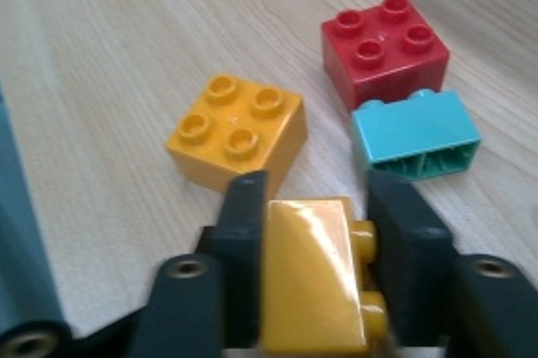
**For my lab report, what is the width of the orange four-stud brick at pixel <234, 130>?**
3.4 centimeters

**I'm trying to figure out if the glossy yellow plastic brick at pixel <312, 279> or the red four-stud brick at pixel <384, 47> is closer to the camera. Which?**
the glossy yellow plastic brick

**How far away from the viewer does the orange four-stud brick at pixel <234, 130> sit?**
11.4 centimeters

